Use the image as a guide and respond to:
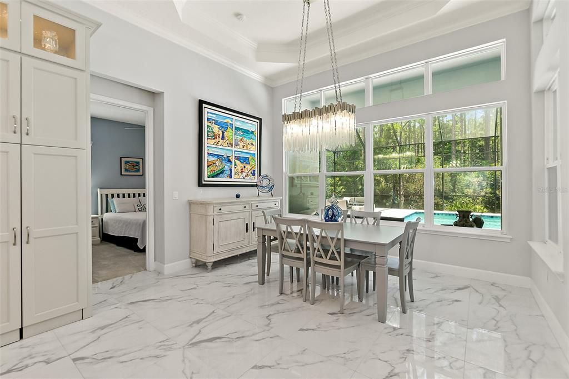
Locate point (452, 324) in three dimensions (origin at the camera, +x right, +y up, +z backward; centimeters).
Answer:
(150, -120, -240)

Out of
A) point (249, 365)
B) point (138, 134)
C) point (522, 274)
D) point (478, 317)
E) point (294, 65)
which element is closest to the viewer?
point (249, 365)

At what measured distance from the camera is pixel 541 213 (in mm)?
3008

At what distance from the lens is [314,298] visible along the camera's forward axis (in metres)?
2.94

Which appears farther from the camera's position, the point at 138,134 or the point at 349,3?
the point at 138,134

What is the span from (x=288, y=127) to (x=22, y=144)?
2.50 m

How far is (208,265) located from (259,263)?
0.94 m

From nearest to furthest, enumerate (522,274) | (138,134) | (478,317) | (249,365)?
(249,365)
(478,317)
(522,274)
(138,134)

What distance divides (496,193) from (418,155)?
1.09 metres

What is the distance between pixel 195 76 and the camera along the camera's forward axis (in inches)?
166

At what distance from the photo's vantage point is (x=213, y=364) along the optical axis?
1892 mm

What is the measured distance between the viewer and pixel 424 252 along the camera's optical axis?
156 inches

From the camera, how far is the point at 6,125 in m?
2.08

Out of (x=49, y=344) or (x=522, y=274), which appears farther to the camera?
(x=522, y=274)

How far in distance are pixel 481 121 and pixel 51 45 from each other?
16.0 feet

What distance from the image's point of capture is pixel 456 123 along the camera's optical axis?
3.79 metres

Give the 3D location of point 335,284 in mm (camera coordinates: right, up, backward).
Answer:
(639, -1198, -3379)

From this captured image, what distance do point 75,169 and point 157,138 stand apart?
5.19 feet

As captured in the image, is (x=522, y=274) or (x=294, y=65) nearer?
(x=522, y=274)

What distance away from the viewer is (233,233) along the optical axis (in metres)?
4.21

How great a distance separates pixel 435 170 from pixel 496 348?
247 cm

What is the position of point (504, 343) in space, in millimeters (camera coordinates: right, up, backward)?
(1733, -1211, -2119)

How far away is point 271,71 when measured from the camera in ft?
17.1
